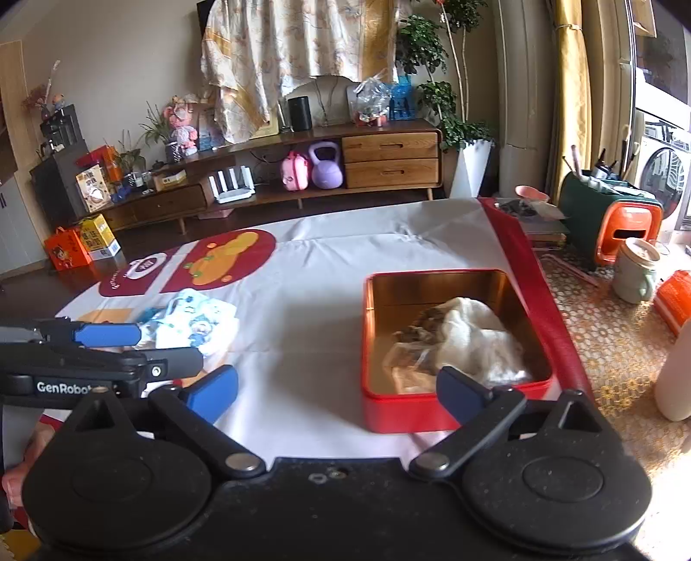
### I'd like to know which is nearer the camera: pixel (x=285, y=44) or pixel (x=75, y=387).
pixel (x=75, y=387)

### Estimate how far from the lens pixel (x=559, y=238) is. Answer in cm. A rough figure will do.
48 cm

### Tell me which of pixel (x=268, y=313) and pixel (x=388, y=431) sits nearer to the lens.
pixel (x=388, y=431)

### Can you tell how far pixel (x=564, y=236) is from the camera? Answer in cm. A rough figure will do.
47 cm

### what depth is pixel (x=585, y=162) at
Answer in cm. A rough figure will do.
113 cm

